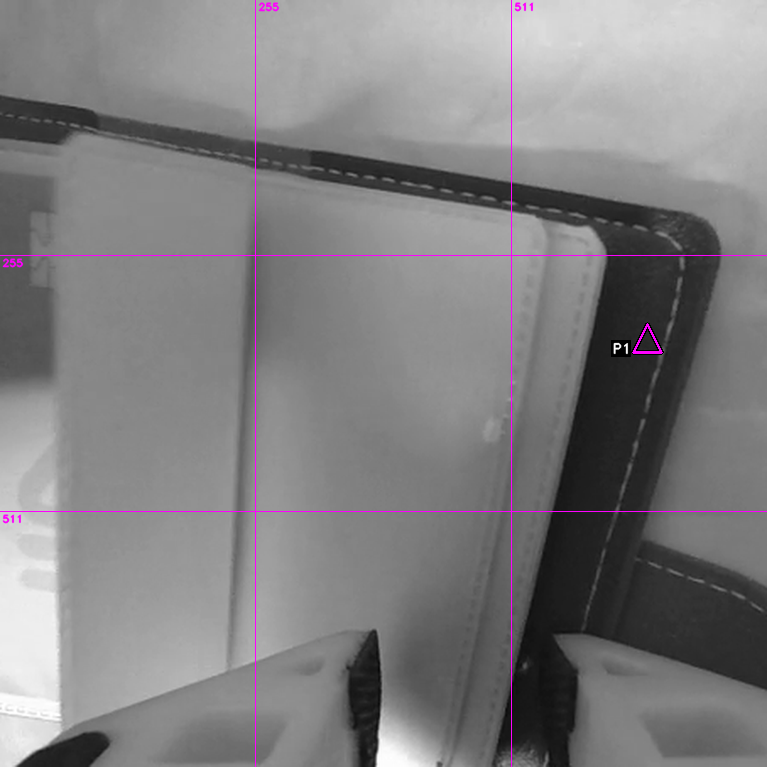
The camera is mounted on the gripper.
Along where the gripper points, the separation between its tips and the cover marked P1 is 0.01 metres.
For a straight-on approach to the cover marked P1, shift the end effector 0.02 metres to the right and 0.04 metres up.
